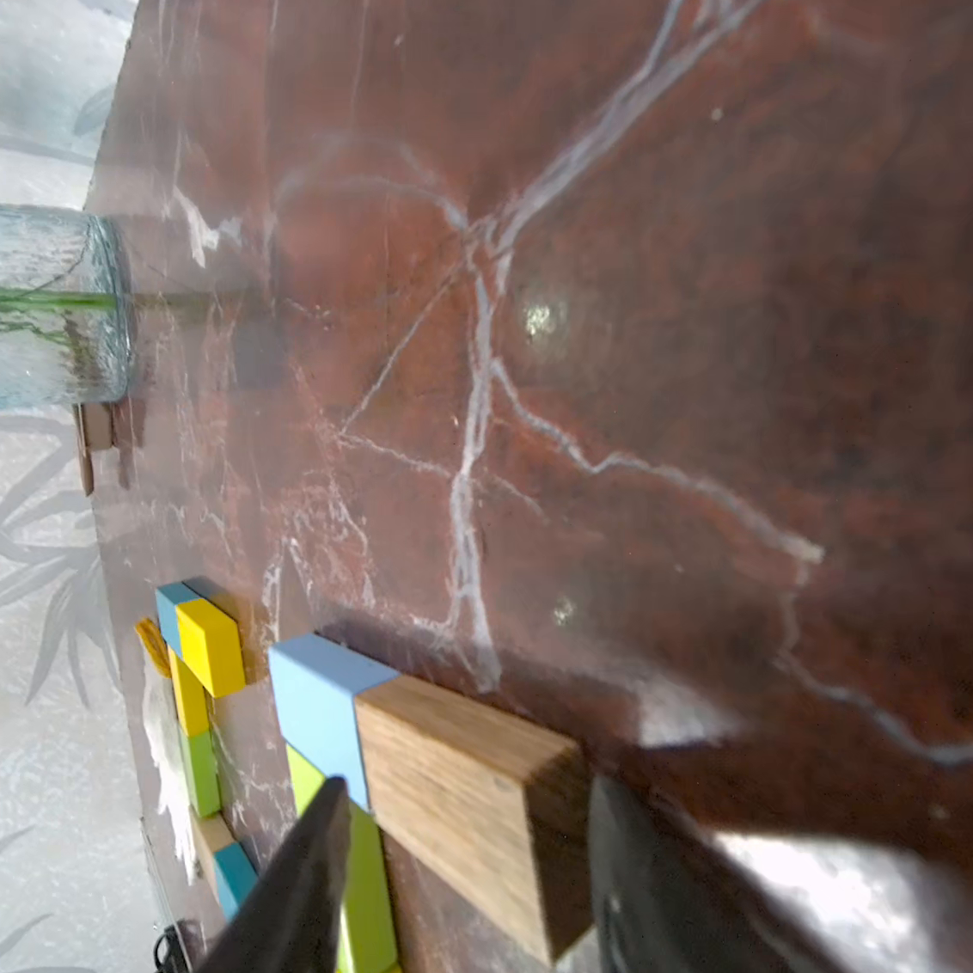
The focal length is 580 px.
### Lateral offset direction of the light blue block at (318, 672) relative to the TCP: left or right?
Should be left.

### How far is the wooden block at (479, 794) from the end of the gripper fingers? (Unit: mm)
7 mm.

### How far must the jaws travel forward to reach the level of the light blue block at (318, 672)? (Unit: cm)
5.4 cm forward.

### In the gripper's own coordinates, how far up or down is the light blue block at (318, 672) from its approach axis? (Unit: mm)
Move the gripper 28 mm down.

